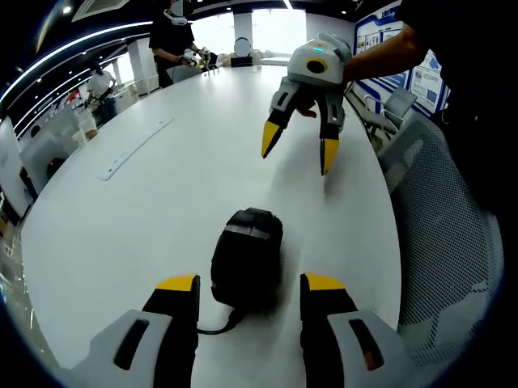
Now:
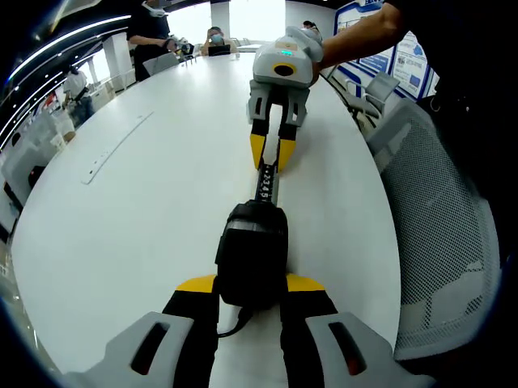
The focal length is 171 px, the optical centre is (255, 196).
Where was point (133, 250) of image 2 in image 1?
[143, 244]
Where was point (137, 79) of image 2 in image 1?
[161, 85]
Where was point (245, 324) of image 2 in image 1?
[237, 324]
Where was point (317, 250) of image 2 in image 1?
[317, 260]
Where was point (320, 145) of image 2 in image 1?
hidden
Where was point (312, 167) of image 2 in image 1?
[321, 180]
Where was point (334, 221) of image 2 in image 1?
[337, 233]
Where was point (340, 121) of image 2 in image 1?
[353, 136]
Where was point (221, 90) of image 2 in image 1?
[240, 101]
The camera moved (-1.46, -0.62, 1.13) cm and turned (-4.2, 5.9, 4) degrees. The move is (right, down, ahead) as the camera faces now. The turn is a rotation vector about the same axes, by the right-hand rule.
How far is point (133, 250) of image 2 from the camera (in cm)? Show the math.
Same point in image 1: (143, 244)
Lens distortion: too large to triangulate
Depth ≈ 17.6 cm
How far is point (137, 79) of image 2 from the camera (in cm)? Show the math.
Same point in image 1: (161, 85)
Lens distortion: too large to triangulate
Depth ≈ 91.8 cm
